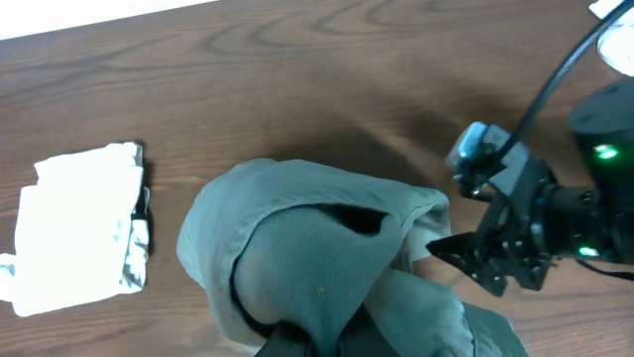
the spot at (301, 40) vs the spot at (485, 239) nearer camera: spot at (485, 239)
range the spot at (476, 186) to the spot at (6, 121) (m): 0.725
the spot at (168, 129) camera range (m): 0.516
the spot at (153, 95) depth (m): 0.538
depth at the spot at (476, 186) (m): 0.261
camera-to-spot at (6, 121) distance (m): 0.542
